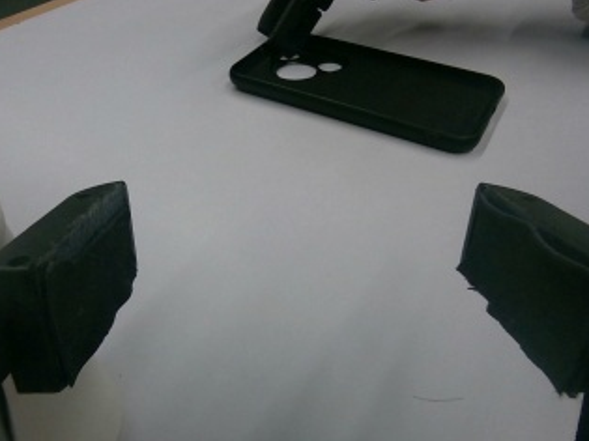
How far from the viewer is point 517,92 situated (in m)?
0.28

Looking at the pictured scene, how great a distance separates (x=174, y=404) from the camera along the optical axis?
0.14 m

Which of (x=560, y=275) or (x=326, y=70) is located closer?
(x=560, y=275)

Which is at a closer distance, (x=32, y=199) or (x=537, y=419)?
(x=537, y=419)

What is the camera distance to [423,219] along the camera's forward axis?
19.6 cm

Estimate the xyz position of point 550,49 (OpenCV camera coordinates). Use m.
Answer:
(0.195, -0.131, 0.319)

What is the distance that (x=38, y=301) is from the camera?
62 millimetres

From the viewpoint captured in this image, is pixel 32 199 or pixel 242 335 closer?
pixel 242 335

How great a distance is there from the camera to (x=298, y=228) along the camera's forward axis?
0.19 meters

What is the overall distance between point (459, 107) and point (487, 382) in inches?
7.03

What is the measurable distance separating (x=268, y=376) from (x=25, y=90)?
0.29 metres

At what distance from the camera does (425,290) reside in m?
0.17

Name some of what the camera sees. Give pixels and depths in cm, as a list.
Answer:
- case [397, 85]: 28.2 cm

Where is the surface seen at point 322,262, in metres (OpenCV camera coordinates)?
(0.012, 0.018, 0.179)

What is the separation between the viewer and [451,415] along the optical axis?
0.14 m

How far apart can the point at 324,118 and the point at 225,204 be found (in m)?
0.10

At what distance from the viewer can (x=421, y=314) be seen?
0.527 ft

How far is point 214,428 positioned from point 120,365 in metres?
0.04
